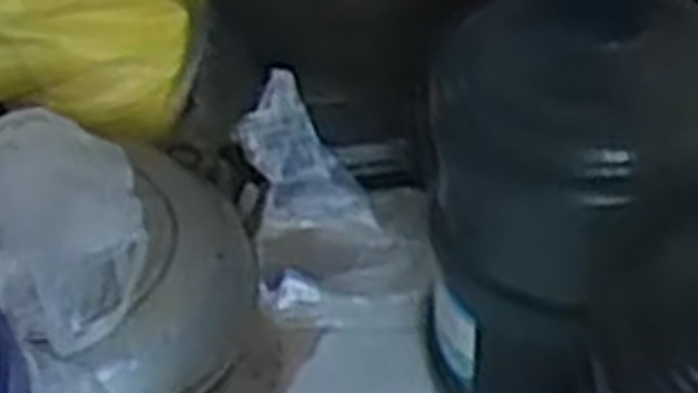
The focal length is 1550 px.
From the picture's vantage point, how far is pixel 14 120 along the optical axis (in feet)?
4.256

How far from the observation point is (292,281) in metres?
1.422

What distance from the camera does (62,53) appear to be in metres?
1.455

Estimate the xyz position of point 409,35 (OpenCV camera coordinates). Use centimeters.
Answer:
(5.6, -14.8, 143.4)

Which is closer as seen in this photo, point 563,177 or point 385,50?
point 563,177

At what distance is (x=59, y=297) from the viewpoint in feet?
4.086

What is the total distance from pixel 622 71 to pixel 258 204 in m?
0.442

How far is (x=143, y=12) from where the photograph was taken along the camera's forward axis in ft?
4.865

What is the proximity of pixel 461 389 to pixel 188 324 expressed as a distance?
236 millimetres

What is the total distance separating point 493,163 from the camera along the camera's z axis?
1.124 meters

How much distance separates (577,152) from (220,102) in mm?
564

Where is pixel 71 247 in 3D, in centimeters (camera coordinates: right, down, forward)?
(-22.6, 4.2, 125.4)

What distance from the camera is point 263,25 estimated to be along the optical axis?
5.012 feet

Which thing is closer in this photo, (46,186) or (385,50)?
(46,186)

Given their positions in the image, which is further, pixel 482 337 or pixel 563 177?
pixel 482 337

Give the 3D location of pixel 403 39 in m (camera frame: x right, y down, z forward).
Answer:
(0.050, -0.145, 1.440)

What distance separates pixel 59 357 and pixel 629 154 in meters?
0.466

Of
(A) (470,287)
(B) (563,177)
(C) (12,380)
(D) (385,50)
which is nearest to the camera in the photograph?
(C) (12,380)

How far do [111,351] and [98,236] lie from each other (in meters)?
0.097

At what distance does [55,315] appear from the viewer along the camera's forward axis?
4.081 feet

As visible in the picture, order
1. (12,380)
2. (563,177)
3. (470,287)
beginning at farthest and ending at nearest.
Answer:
1. (470,287)
2. (563,177)
3. (12,380)

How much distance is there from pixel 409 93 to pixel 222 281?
0.267m

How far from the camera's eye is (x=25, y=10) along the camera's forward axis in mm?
1408
